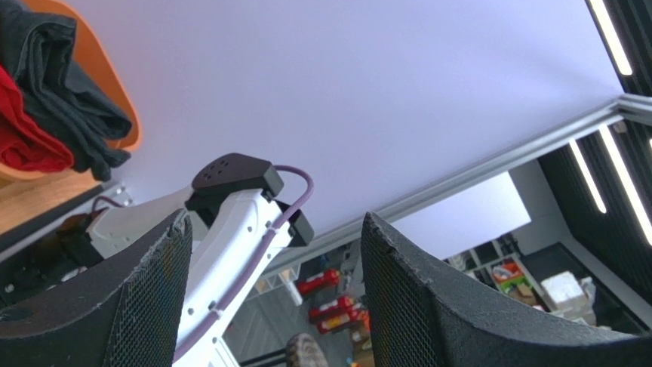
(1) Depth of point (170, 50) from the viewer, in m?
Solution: 0.891 meters
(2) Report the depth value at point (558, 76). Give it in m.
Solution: 0.882 meters
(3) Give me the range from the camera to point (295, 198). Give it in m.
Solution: 0.962 meters
